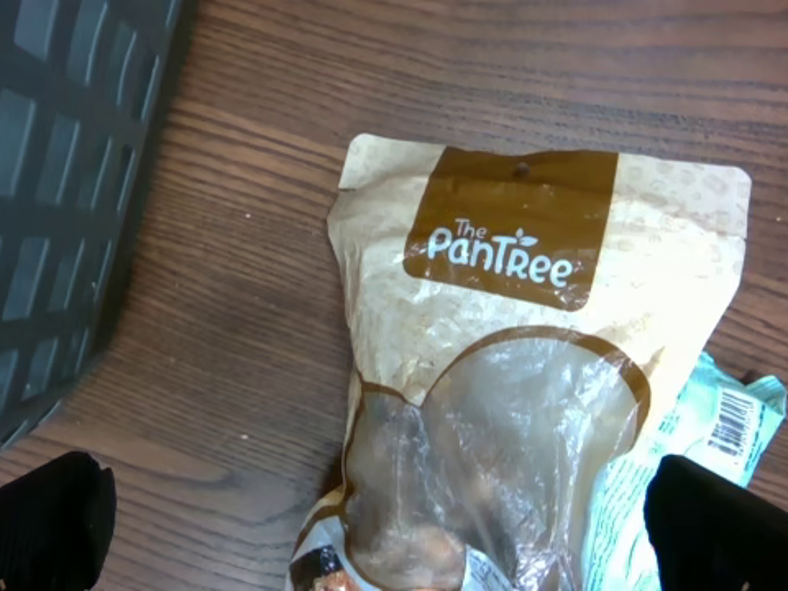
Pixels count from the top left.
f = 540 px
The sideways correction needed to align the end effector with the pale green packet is 14.8cm to the right.
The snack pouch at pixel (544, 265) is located 12.8cm from the end effector's fingertips.
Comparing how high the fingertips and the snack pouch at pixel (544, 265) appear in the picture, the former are lower.
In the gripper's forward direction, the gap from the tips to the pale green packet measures 10.1cm.
